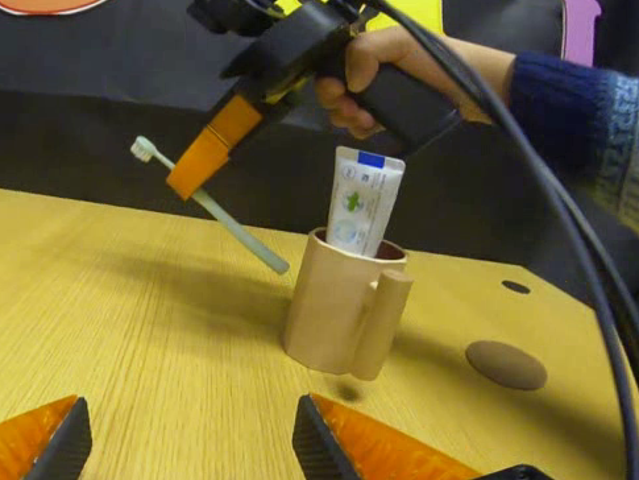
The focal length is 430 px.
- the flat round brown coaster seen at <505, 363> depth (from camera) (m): 0.36
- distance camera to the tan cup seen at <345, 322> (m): 0.27
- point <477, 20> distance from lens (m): 0.59
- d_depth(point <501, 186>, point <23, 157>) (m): 0.20
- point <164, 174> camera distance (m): 0.56
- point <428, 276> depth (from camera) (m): 0.58
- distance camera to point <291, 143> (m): 0.58
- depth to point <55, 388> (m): 0.18
